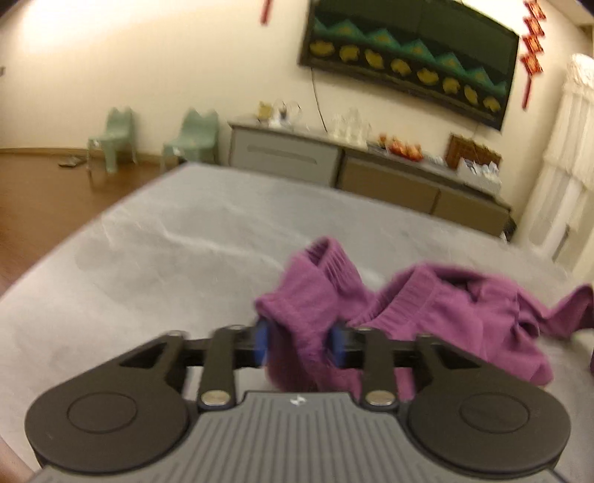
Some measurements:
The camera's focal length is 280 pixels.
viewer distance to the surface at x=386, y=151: 1.4 meters
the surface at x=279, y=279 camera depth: 0.3 meters
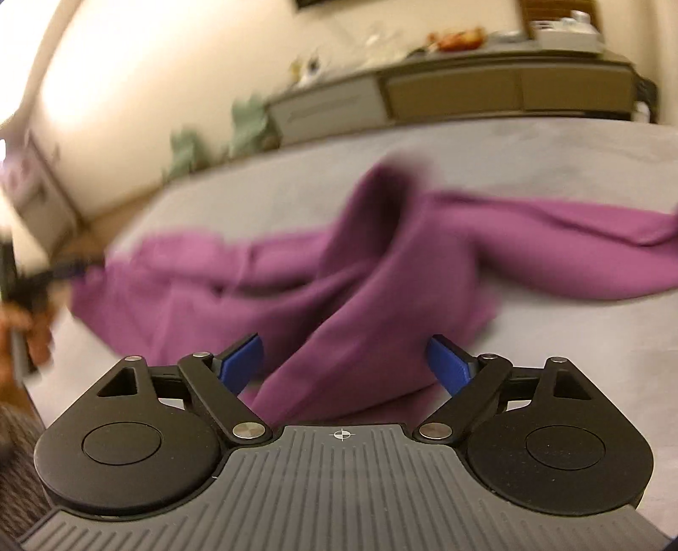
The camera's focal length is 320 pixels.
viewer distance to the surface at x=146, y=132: 2.1 meters
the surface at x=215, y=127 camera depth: 2.0 meters
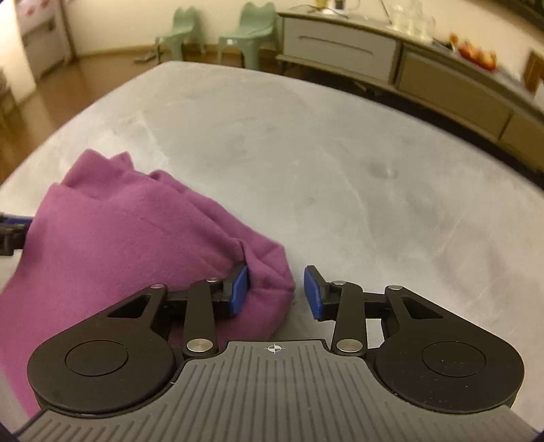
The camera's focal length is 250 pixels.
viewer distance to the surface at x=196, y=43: 1.6 meters
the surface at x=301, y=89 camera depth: 0.3 meters
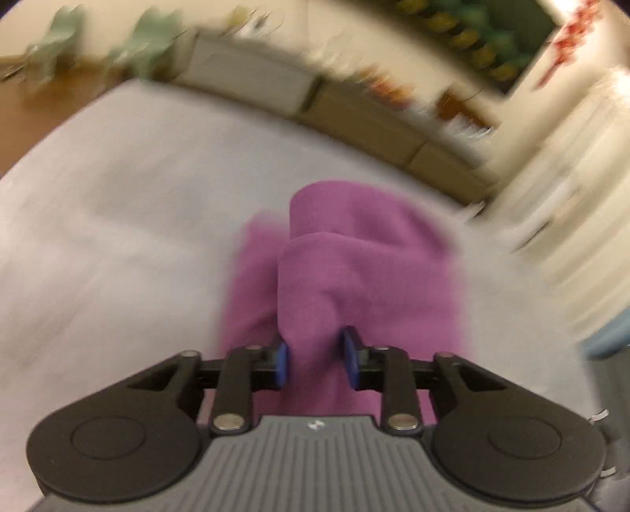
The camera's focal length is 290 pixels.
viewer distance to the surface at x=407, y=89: 1.2 meters
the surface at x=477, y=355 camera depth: 0.3 meters
